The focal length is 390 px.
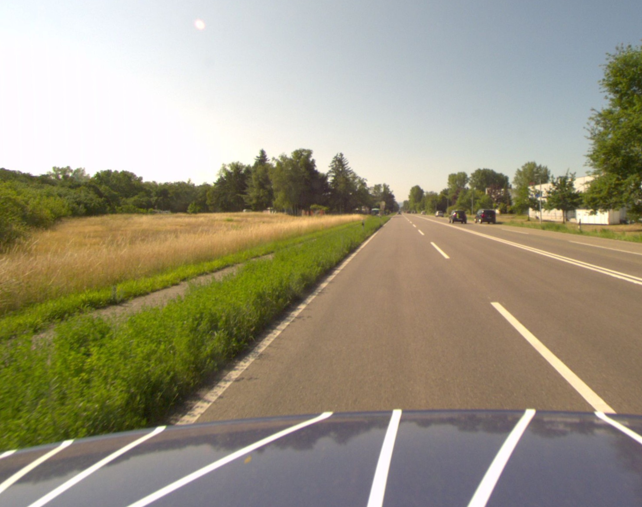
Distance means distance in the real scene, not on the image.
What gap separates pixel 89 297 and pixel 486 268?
898cm

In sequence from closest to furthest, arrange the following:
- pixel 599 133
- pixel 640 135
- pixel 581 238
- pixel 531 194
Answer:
pixel 581 238, pixel 640 135, pixel 599 133, pixel 531 194

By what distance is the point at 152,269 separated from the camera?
441 inches

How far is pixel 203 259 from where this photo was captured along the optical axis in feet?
44.9

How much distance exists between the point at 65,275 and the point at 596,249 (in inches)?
632

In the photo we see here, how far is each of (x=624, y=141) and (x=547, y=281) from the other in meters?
25.3

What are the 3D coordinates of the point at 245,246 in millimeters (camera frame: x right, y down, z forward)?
(-2859, -368, 17160)

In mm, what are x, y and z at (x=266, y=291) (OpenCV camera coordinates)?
(-710, 538, 6180)

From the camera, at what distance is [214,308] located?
216 inches

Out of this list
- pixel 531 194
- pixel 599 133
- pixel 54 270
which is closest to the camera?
pixel 54 270

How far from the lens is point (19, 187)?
45366 millimetres

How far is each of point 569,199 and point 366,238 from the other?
3422 cm

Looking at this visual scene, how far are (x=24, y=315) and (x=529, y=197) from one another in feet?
205

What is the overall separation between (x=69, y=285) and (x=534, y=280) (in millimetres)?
9563

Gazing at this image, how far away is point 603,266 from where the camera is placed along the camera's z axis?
938 cm

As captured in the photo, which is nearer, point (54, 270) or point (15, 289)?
point (15, 289)

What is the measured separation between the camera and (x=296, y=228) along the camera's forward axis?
24.8 meters

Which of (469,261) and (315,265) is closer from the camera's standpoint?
(315,265)

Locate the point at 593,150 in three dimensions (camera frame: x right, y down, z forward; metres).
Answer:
(20.47, -7.62, 25.58)

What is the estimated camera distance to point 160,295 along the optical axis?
384 inches

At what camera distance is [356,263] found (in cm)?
1260

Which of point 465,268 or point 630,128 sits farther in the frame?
point 630,128

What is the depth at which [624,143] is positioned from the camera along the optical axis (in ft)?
79.9
